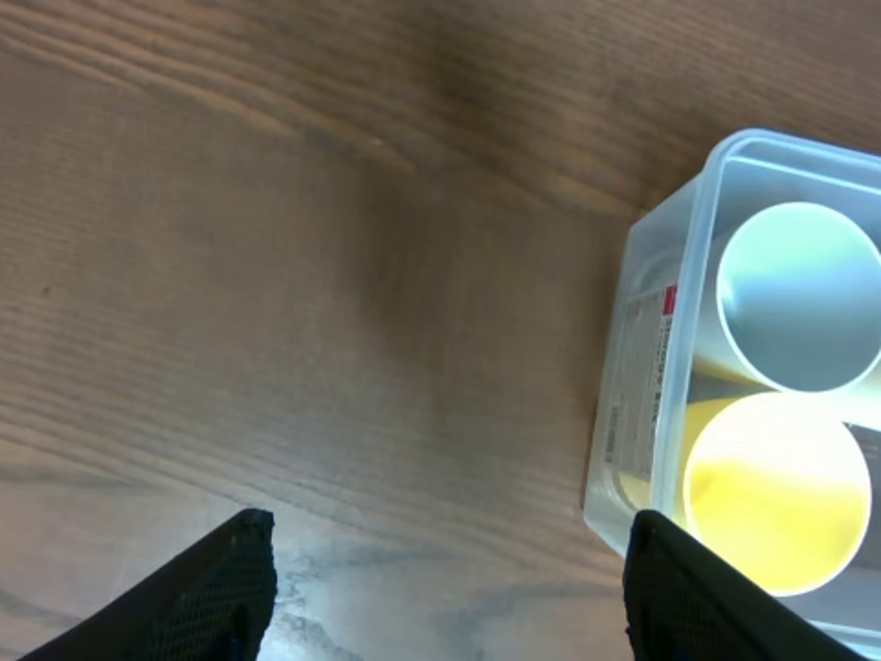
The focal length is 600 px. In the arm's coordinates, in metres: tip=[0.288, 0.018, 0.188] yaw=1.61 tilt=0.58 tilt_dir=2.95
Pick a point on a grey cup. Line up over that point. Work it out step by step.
Grey cup: pixel (804, 300)
Where the gripper would land: (374, 444)
Error right in the image ≈ 0.178 m
Error up in the image ≈ 0.066 m
Image right, in the arm's axes = (cos(yaw), sin(yaw)) = (cos(1.61), sin(1.61)) = (-0.039, 0.999)
Image up, in the arm's axes = (-sin(yaw), cos(yaw)) = (-0.999, -0.039)
Move = error right * image right + error up * image up = 0.178 * (-0.039, 0.999) + 0.066 * (-0.999, -0.039) = (-0.073, 0.175) m
Goal = tip + move = (0.288, 0.018) + (-0.073, 0.175) = (0.215, 0.193) m
Distance to move = sqrt((-0.073)^2 + 0.175^2) = 0.190 m
Already lined up (within 0.02 m)? 0.190 >= 0.02, so no
